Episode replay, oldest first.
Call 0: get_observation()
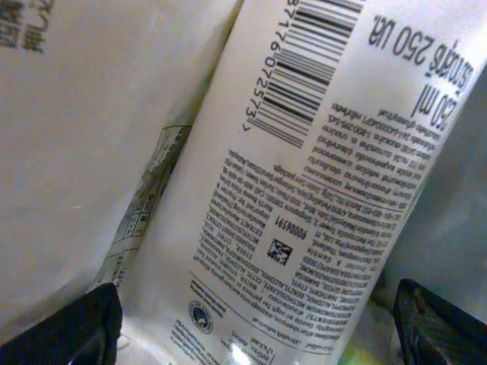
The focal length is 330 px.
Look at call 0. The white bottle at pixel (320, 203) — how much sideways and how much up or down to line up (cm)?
Before approaching the white bottle at pixel (320, 203), the arm must first move 1.4cm right and 3.8cm up.
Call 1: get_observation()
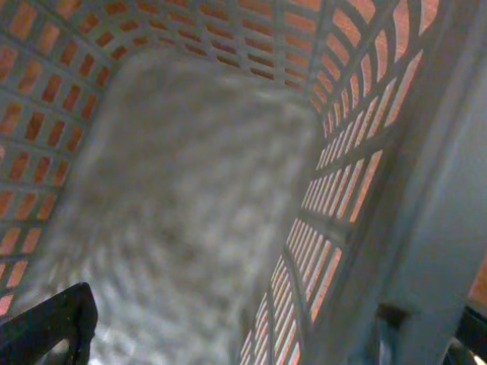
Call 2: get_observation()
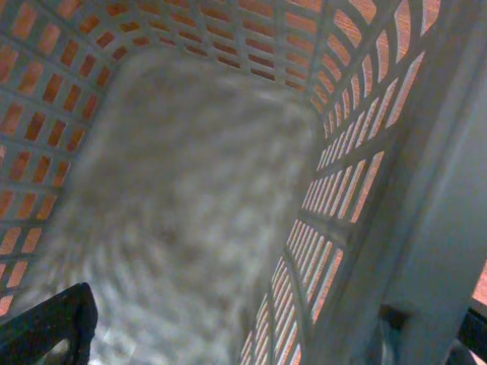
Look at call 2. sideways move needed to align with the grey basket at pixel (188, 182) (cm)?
The left/right gap between the gripper fingers and the grey basket at pixel (188, 182) measures 6.3cm left.
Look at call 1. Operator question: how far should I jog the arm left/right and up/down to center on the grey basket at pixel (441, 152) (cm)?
Depth aside, aligning with the grey basket at pixel (441, 152) needs a move of 4.0cm right and 4.7cm up.
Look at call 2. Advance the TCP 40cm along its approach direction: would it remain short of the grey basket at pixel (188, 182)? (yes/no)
No
